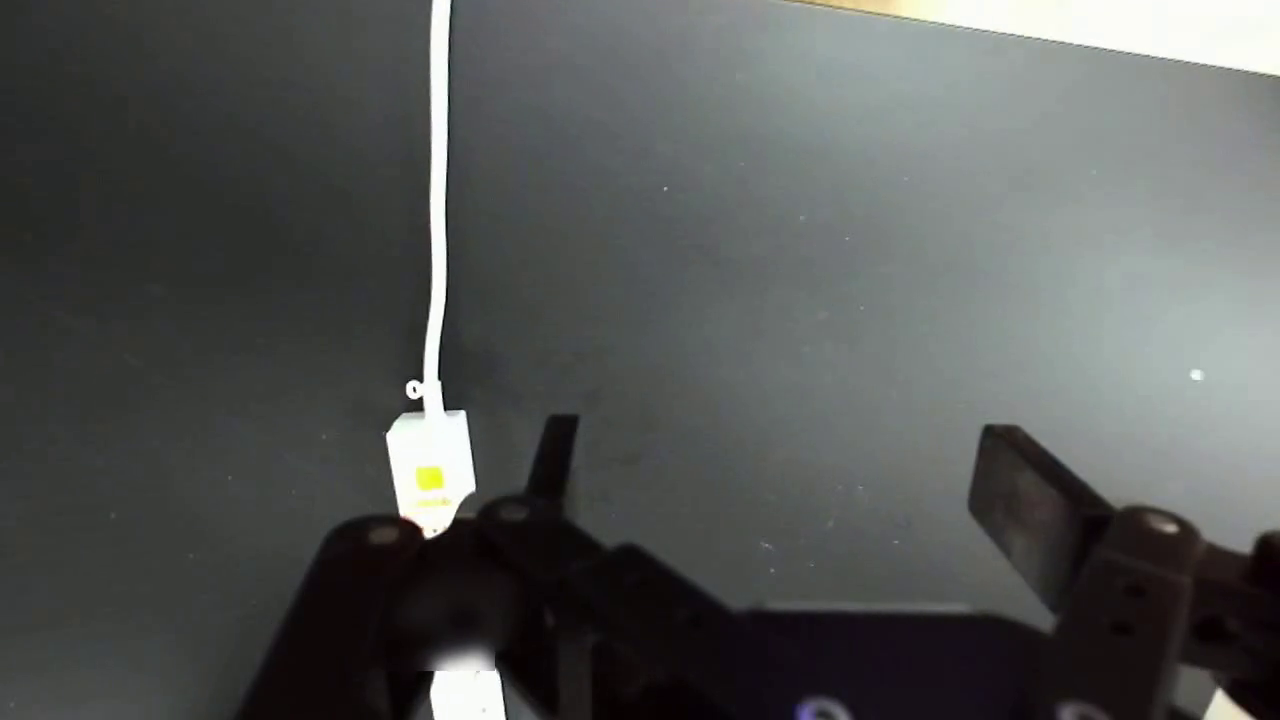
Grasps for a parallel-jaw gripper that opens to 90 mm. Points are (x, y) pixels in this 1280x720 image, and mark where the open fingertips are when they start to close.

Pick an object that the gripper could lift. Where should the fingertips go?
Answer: [[381, 406], [461, 399]]

